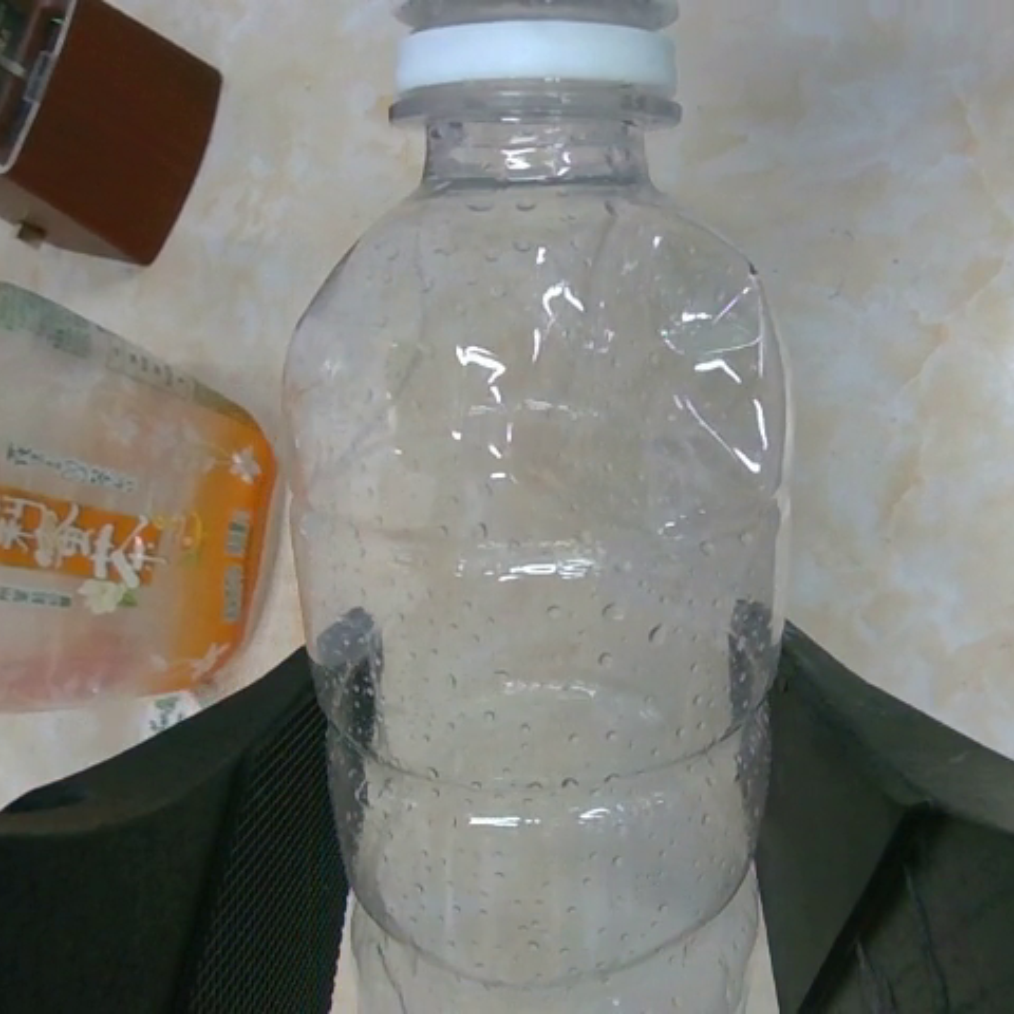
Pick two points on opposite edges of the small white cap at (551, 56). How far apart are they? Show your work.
Real size ≈ 3.0 cm
Edge pixels: (398, 54), (674, 59)
Size in the image = √((674 - 398)² + (59 - 54)²) = 276 px
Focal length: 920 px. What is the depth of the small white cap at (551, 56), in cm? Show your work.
Depth = focal length · real size / size in the image = 920 · 3.0 / 276 = 10.0 cm
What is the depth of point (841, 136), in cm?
27.1
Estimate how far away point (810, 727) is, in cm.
10.2
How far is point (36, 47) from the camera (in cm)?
34.0
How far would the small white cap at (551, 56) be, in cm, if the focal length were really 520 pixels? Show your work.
Depth = focal length · real size / size in the image = 520 · 3.0 / 276 = 5.7 cm
